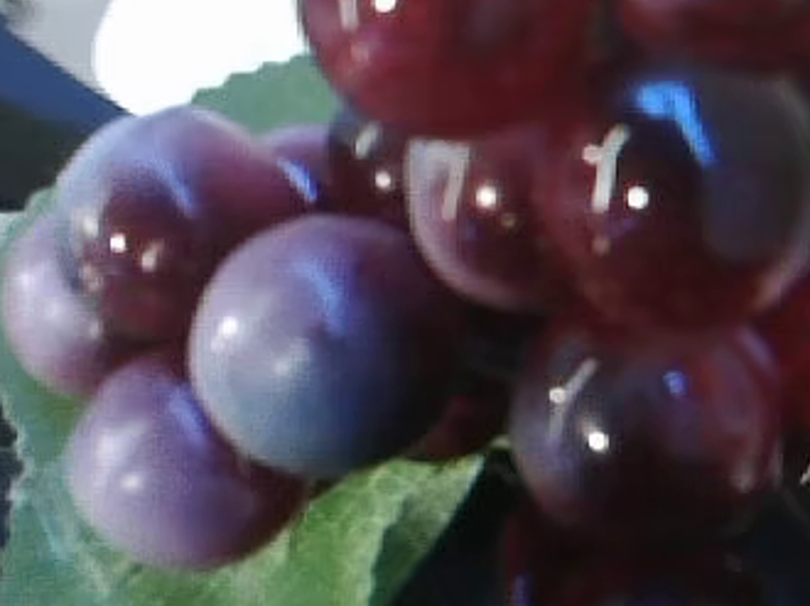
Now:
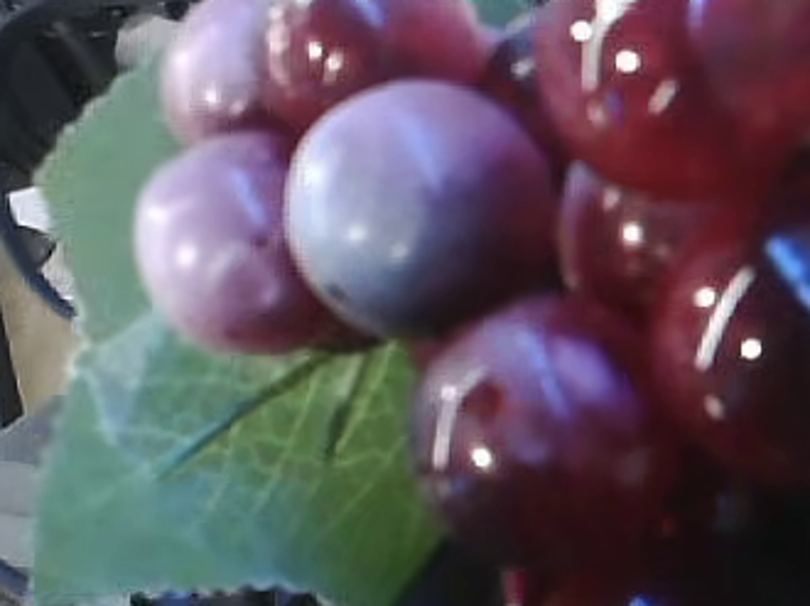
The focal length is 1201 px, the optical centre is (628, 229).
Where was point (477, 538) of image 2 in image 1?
on the gripper
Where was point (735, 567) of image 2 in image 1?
on the gripper
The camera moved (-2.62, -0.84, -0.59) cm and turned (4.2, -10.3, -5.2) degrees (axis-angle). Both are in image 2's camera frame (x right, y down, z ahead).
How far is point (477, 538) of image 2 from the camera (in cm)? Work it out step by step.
In image 1: it moves with the camera, so can't triangulate
Estimated depth: about 8.7 cm
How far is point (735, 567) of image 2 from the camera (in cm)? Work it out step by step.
In image 1: it moves with the camera, so can't triangulate
Estimated depth: about 9.3 cm
